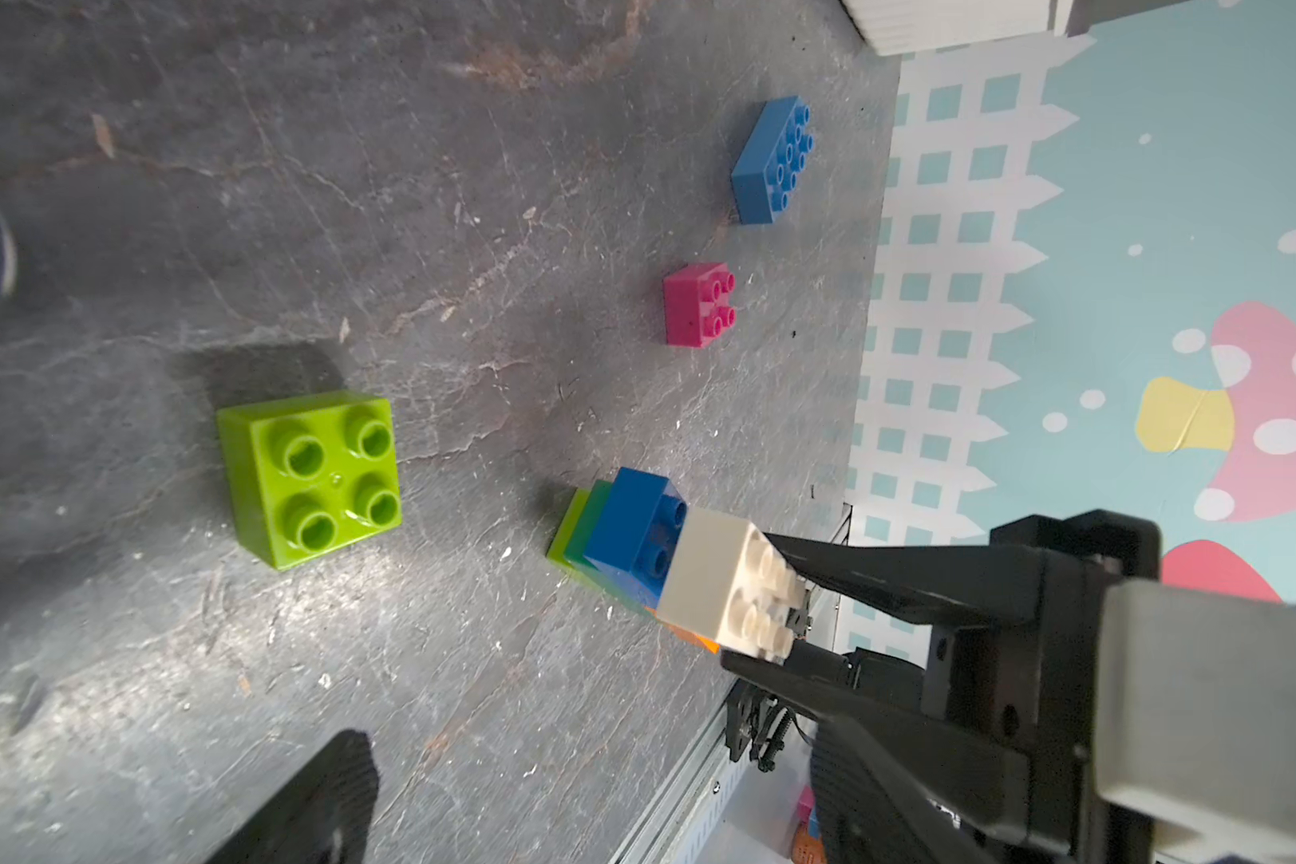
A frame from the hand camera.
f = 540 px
narrower than 20 millimetres, the blue oblong plastic brick seen at 768,166? True or false?
=> False
Where along the depth axis is the pink brick seen at 700,312, counting from the camera in millimetres? No need to be exact.
=> 257
How far into the scene is the lime green square brick seen at 311,465, counting from the camera in millimetres? No need to be exact.
=> 116
